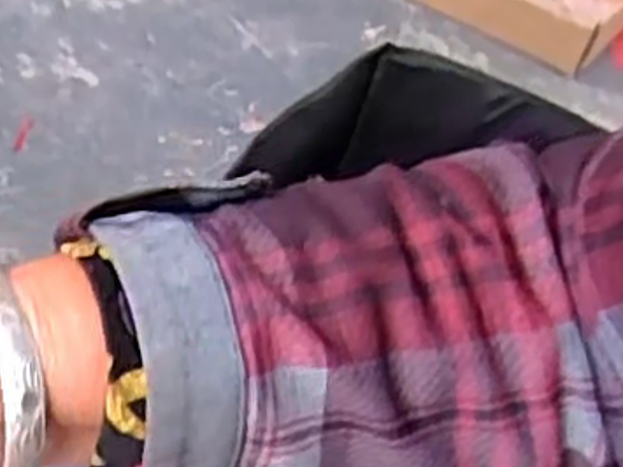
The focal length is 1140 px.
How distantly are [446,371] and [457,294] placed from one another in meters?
0.023

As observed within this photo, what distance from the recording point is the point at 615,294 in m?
0.345

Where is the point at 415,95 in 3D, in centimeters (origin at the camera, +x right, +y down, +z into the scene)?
(9.4, -12.9, 108.7)

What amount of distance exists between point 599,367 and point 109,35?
1106 millimetres

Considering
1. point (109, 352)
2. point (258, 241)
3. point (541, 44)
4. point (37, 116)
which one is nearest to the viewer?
point (109, 352)

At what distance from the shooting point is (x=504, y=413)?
0.357m

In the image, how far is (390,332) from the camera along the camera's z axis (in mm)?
344

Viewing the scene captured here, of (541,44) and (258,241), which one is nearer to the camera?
(258,241)

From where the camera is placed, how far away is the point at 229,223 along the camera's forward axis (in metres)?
0.340

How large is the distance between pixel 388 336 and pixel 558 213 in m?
0.072

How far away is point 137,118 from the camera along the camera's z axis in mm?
1224

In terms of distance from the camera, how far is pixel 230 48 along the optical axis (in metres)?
1.391

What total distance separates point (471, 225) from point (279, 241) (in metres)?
0.061

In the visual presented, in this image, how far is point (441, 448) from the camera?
356 millimetres

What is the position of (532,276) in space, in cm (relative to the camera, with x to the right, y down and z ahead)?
(6.6, 1.2, 36.8)

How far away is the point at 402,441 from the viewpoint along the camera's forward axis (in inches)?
13.61

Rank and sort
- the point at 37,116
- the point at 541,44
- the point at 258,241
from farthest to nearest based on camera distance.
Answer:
the point at 541,44 → the point at 37,116 → the point at 258,241

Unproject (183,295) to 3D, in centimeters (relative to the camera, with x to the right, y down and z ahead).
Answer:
(-3.5, 1.7, 31.1)

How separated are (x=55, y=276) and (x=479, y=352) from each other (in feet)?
0.418

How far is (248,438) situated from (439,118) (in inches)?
31.06

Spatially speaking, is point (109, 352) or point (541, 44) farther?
point (541, 44)

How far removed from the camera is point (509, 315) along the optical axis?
35.9 cm

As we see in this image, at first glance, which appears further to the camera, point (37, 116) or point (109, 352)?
point (37, 116)
